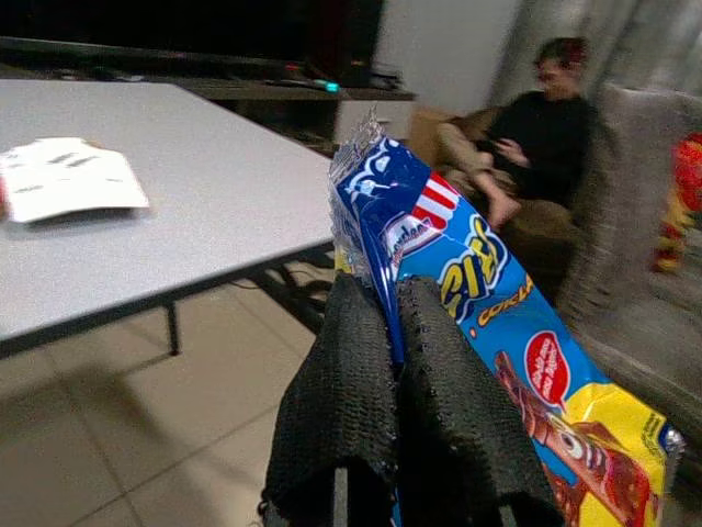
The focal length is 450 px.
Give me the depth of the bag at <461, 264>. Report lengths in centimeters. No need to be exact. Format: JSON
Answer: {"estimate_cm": 12}
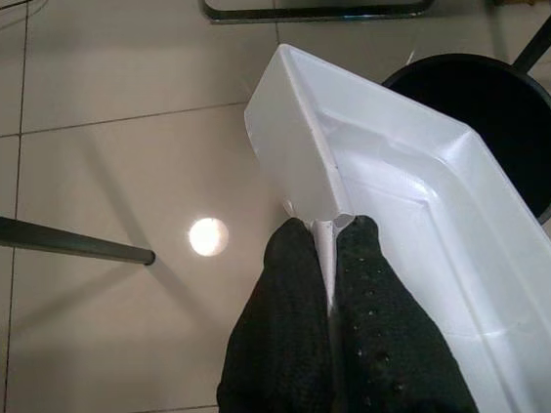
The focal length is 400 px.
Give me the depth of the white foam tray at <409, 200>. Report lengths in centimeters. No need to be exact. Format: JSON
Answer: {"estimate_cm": 20}
